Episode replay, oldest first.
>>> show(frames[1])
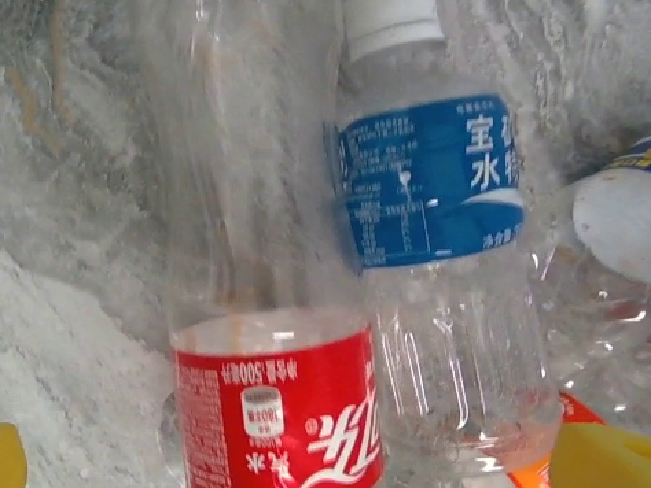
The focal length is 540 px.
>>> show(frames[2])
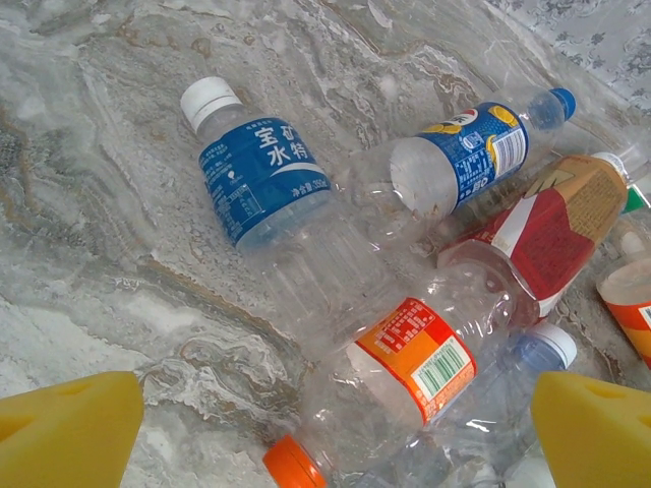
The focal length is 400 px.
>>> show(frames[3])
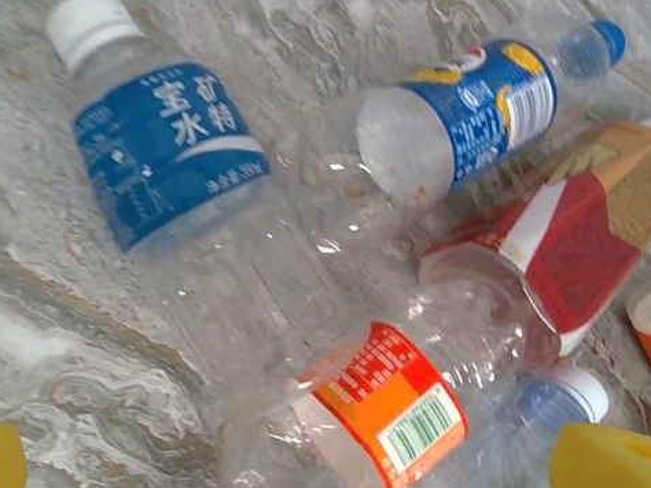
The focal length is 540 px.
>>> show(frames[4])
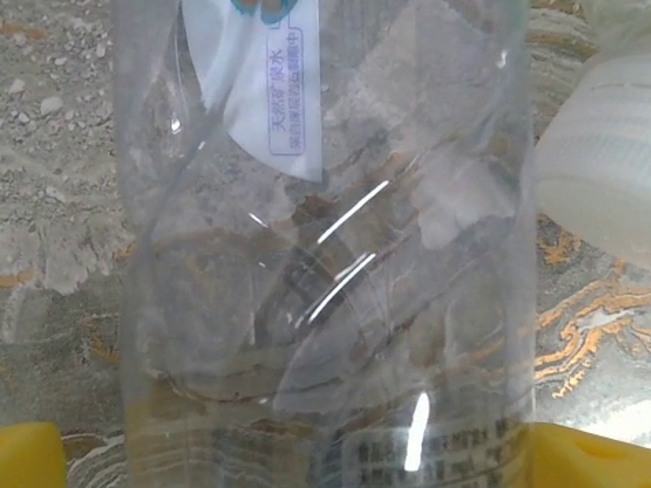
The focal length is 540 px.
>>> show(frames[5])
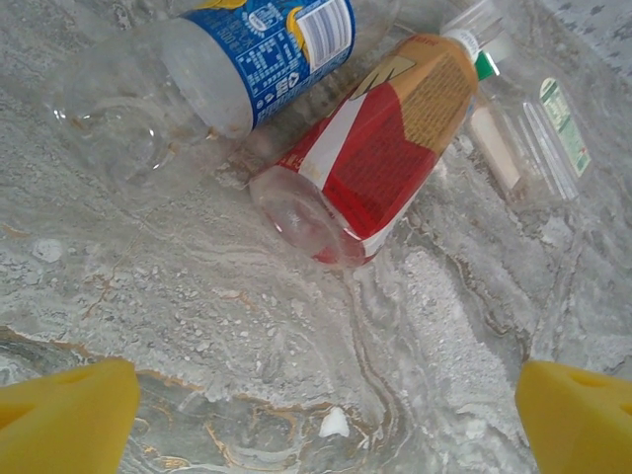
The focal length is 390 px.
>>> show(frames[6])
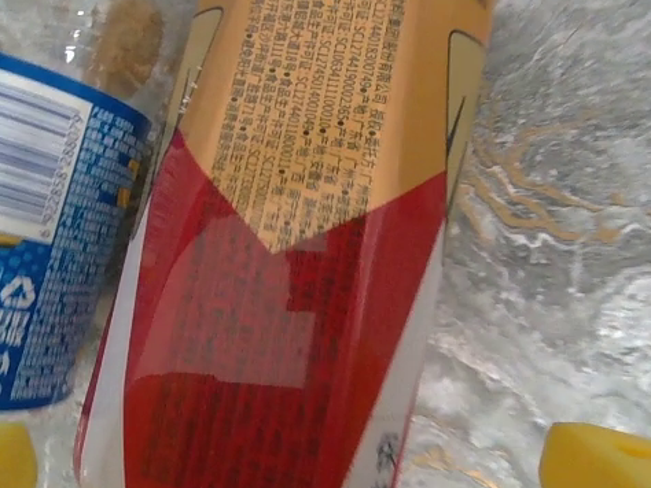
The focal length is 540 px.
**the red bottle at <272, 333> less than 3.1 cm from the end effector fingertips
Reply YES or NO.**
YES

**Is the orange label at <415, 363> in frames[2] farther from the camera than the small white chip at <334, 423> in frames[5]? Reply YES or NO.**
NO

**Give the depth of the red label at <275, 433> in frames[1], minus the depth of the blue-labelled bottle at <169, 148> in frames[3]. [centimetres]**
-3.2 cm

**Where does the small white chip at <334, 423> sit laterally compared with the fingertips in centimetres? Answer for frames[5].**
Right: 0.6 cm

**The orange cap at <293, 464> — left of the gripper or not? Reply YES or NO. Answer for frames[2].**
YES

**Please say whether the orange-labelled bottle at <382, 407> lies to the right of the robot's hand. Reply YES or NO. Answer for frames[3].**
YES

